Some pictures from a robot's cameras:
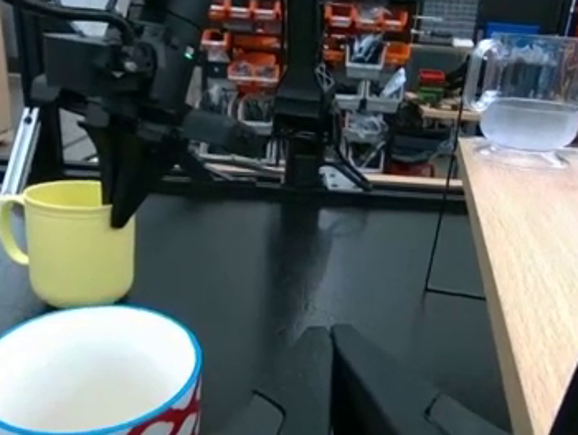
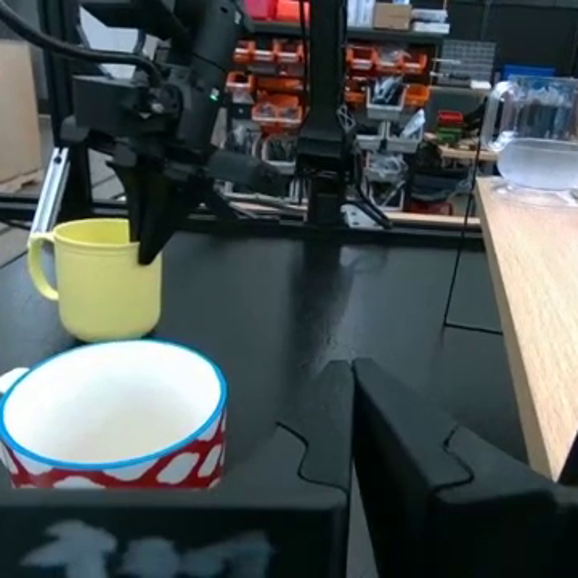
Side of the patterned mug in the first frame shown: left.
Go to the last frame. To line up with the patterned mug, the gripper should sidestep left.
